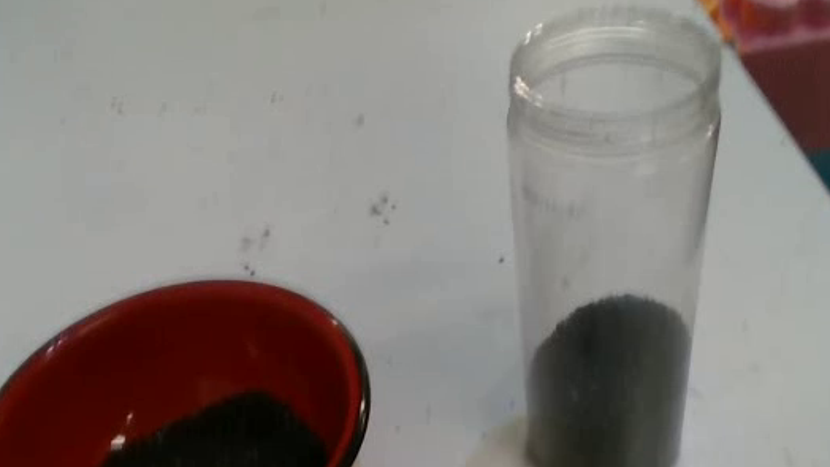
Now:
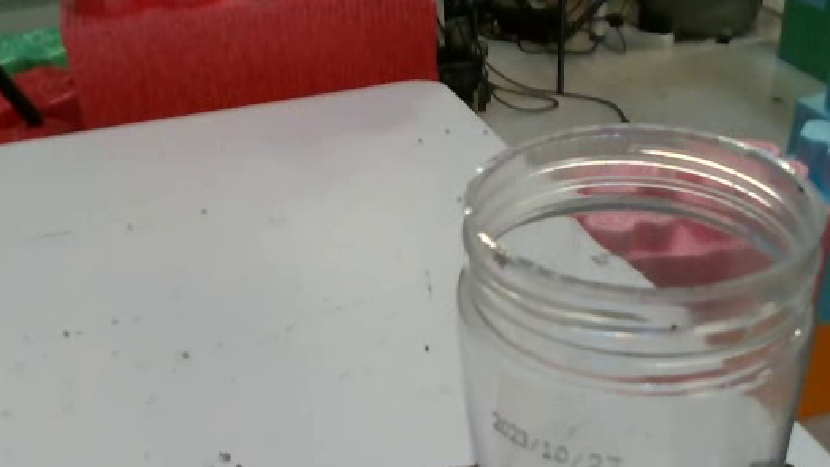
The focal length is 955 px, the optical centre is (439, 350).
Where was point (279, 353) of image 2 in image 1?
[431, 122]
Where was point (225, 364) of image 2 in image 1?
[390, 129]
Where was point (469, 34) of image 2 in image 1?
out of view
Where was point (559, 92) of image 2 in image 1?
out of view
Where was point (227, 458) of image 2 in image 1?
[385, 200]
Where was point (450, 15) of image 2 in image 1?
out of view
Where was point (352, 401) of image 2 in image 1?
[482, 164]
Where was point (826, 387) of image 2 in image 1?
out of view
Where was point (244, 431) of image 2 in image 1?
[400, 181]
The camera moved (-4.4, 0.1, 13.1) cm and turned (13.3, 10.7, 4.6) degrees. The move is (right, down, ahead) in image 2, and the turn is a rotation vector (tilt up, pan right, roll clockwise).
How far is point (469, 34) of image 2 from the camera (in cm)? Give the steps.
Match in image 1: out of view, so can't triangulate
Depth ≈ 206.5 cm
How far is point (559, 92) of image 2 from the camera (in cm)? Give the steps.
Match in image 1: out of view, so can't triangulate
Depth ≈ 222.2 cm
